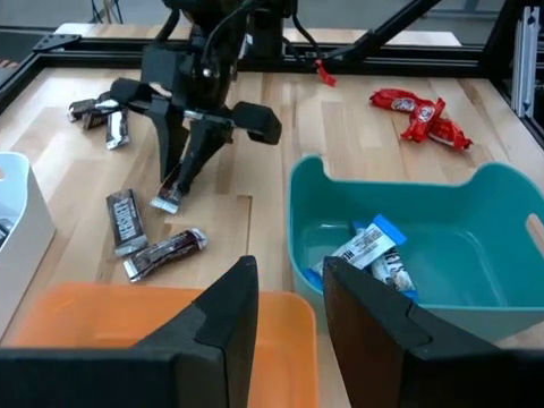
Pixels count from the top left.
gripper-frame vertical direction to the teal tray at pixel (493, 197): down
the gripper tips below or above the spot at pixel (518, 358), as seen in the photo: above
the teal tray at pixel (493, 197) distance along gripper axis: 0.215 m
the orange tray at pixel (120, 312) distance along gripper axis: 0.129 m
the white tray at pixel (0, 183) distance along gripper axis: 0.231 m
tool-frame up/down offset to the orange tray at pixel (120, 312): down 0.108 m
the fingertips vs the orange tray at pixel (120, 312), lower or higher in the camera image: higher
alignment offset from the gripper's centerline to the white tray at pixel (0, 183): left 0.252 m and down 0.039 m
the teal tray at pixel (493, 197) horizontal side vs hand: right
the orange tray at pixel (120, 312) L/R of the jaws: left
